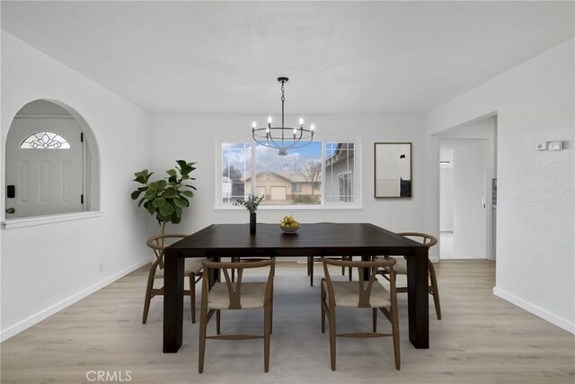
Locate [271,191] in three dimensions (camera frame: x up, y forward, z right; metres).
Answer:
(0.02, 5.69, -0.29)

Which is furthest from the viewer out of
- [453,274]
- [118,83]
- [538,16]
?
[453,274]

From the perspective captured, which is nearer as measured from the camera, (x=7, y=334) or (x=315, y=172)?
(x=7, y=334)

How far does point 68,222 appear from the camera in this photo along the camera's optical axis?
342 centimetres

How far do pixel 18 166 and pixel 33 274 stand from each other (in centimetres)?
167

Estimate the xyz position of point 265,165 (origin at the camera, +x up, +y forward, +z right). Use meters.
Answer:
(0.49, 5.68, -0.40)

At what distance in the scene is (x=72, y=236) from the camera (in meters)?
3.46

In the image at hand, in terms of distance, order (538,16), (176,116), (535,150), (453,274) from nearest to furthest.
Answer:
(538,16) < (535,150) < (453,274) < (176,116)

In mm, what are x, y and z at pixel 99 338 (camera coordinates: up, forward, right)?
(-1229, 2621, -1579)

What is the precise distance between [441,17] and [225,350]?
306 cm

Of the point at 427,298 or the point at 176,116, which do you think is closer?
the point at 427,298

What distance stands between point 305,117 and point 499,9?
11.4 feet

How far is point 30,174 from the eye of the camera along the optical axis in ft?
12.5

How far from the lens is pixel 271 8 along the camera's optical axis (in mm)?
2264

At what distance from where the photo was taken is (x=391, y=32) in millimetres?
2617

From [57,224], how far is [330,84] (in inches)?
135

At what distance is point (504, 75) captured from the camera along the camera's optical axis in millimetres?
3559

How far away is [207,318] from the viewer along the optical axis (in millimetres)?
2223

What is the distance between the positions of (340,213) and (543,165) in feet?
9.83

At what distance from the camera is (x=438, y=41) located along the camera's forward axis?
2.78m

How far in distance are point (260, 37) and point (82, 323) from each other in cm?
306

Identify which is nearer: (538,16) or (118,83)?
(538,16)

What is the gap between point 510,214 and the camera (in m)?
3.50
